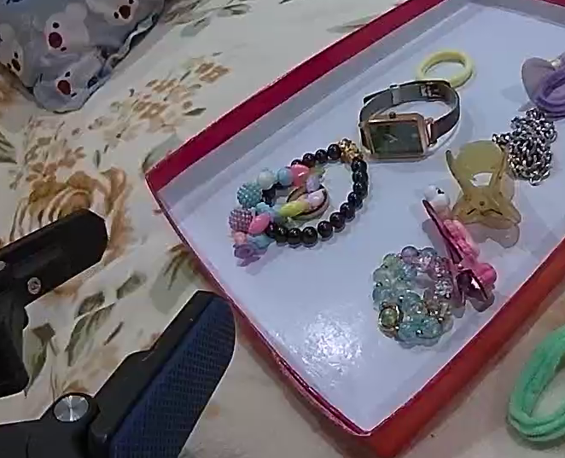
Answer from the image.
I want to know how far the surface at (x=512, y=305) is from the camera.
170 mm
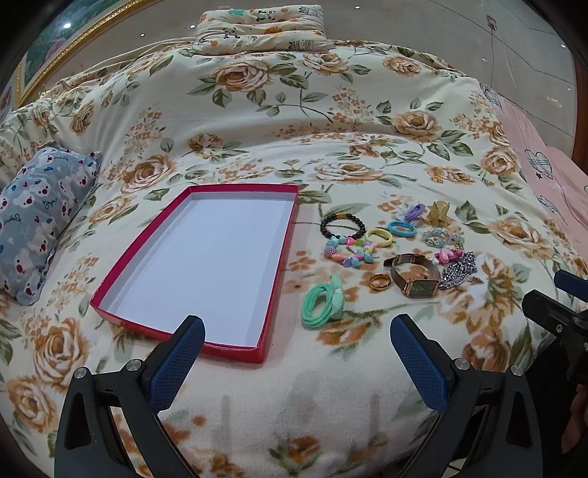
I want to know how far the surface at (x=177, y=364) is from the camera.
76 mm
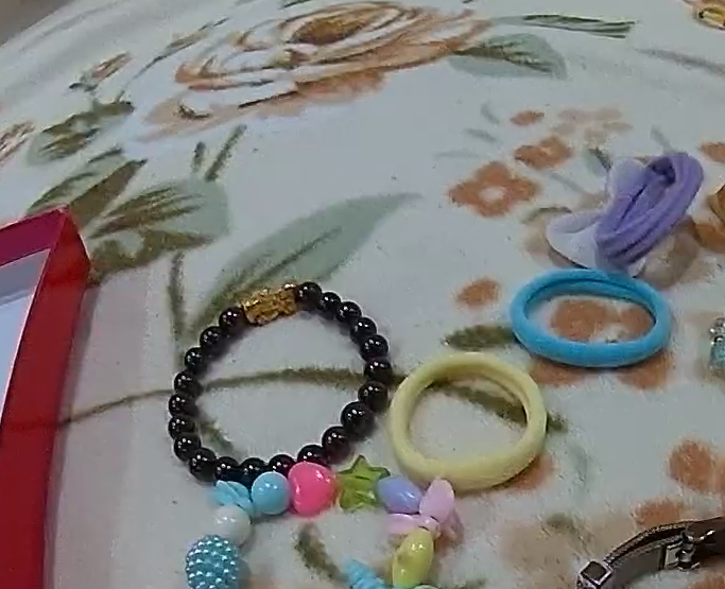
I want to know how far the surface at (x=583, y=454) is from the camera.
137 mm
